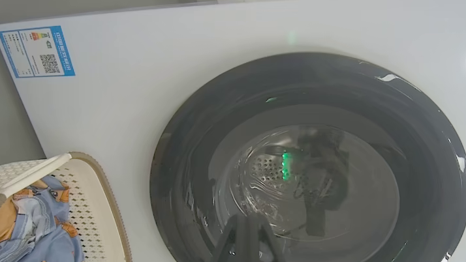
The gripper's maximum opening is 0.1m. Is the blue sticker narrow enough to go between the fingers? Return a boolean. -> True
hey, quick one: which side does the blue sticker need to scoot toward to be centred horizontally in the picture? -> right
